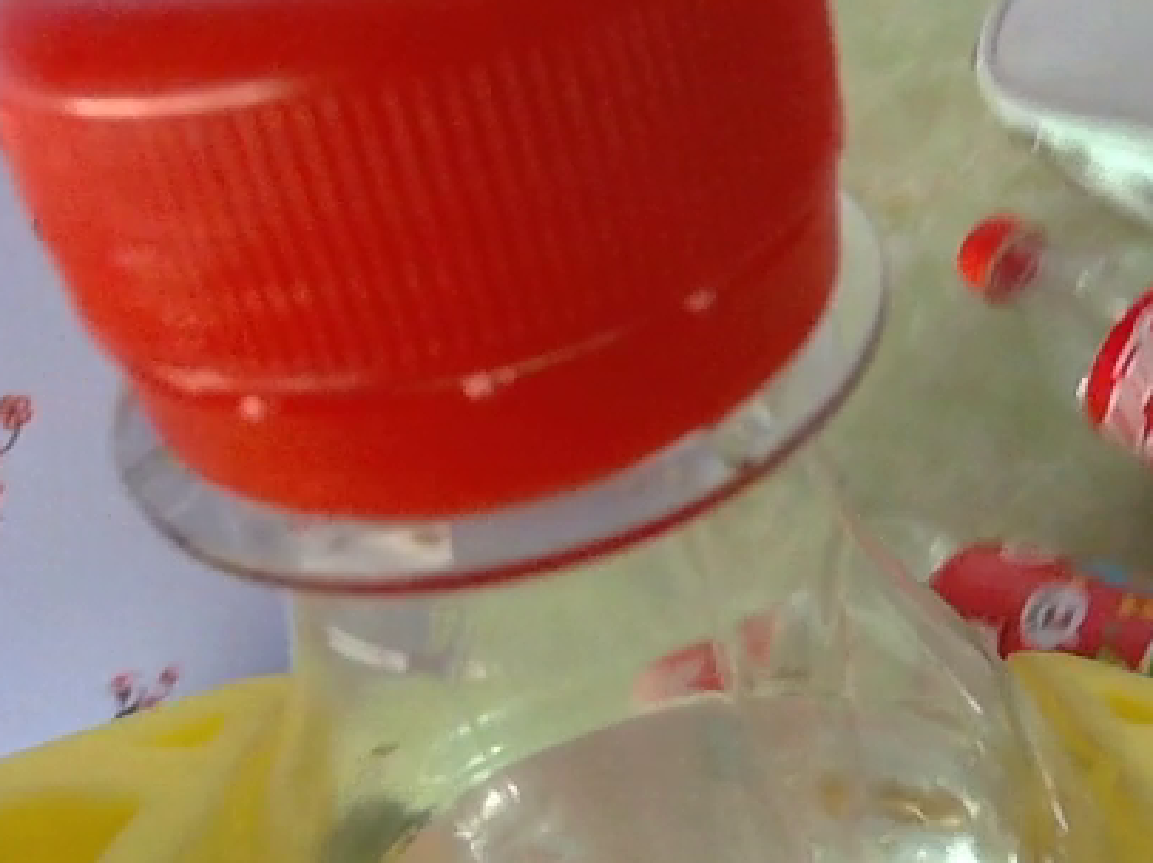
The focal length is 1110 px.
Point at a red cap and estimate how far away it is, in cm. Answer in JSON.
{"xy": [995, 259], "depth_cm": 38.9}
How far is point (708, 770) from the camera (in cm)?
7.7
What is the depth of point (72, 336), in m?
0.629
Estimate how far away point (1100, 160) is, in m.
0.343
